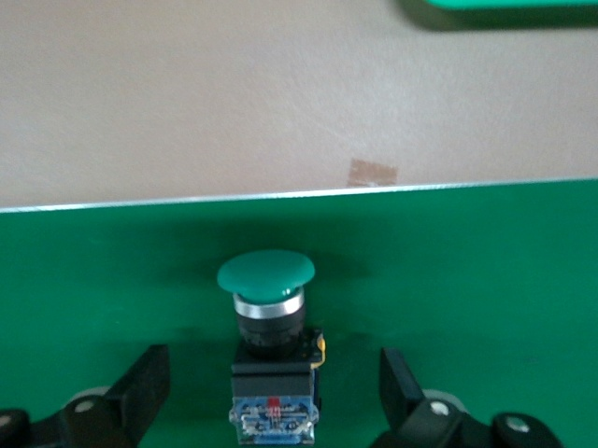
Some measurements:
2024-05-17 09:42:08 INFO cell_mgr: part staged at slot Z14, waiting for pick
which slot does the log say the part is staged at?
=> Slot Z14
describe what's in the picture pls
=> A push button with a wide green cap, a silver ring and a black body lies on a green surface between two black gripper fingers, with a beige surface and part of another green object beyond it.
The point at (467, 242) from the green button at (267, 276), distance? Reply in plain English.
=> Straight line: 8.5cm.
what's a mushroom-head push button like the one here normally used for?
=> It's pressed by hand to switch an electrical circuit, such as starting or stopping a machine.
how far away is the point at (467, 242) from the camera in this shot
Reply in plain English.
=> It's about 15.2cm away.
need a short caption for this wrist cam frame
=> A green mushroom-head push button on a green surface, between two black gripper fingers.
